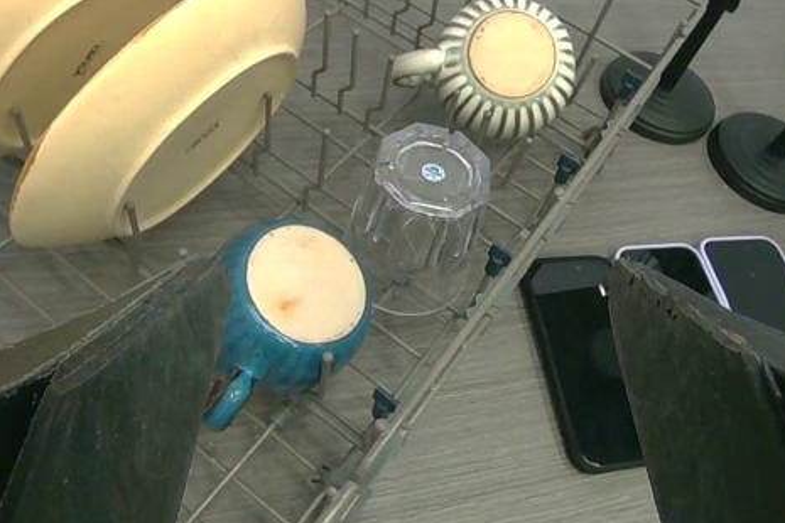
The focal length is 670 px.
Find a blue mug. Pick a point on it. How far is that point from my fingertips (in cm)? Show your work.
Where the fingertips would meet: pixel (417, 270), depth: about 14.9 cm
Blue mug: pixel (301, 307), depth: about 30.8 cm
Forward = object depth - fingertip depth = 30.8 - 14.9 = 15.9 cm
Right of the fingertips: about -5.7 cm
Down from the fingertips: about 3.7 cm
Total distance = sqrt(forward^2 + right^2 + down^2) = sqrt(15.9^2 + (-5.7)^2 + 3.7^2) = 17.3 cm
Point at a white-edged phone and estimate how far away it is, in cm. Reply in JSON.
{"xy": [755, 277], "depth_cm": 51.1}
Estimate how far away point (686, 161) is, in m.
0.591
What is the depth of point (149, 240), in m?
0.436
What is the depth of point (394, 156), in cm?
35.8
